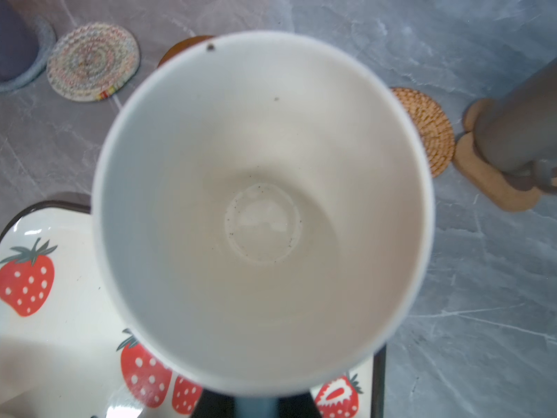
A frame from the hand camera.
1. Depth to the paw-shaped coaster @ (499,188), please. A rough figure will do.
approximately 26 centimetres
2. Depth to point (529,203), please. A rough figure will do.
approximately 26 centimetres
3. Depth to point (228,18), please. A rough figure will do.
approximately 29 centimetres
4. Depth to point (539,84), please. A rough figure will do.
approximately 21 centimetres
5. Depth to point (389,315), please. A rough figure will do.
approximately 6 centimetres
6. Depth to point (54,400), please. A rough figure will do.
approximately 19 centimetres
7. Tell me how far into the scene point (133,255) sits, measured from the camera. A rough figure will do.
approximately 6 centimetres
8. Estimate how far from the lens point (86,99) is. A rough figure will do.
approximately 25 centimetres
